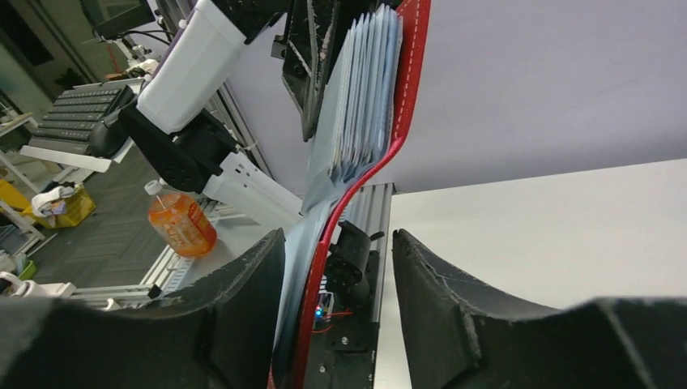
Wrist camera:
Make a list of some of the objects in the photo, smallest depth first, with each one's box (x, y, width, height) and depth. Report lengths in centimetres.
black keyboard: [28, 82, 106, 75], 65.2 cm
orange drink bottle: [144, 180, 73, 77], 74.7 cm
yellow plastic crate: [21, 187, 75, 42], 292.6 cm

